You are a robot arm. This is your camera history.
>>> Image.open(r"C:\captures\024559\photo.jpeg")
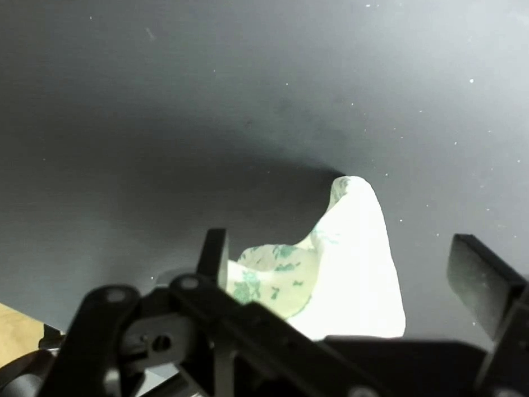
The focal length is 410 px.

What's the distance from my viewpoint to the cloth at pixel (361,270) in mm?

239 millimetres.

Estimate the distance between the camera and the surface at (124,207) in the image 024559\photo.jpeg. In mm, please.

440 millimetres.

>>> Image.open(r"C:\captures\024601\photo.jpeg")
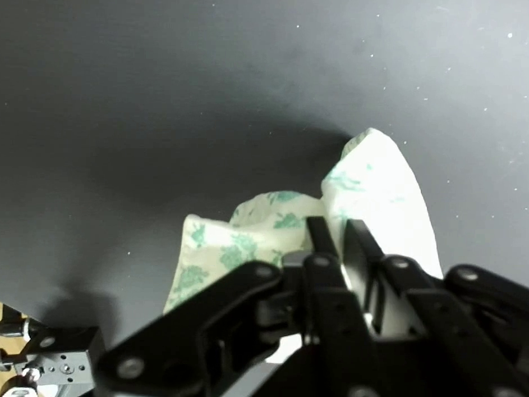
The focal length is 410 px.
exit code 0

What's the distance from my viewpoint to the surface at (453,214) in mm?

401 millimetres.

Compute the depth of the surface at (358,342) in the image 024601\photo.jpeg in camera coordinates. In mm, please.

84 millimetres.

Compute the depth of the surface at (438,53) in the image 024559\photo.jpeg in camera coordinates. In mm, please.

380 millimetres.

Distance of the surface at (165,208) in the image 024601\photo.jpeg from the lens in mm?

394 millimetres.

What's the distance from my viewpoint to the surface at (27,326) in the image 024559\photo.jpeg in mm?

1515 millimetres.

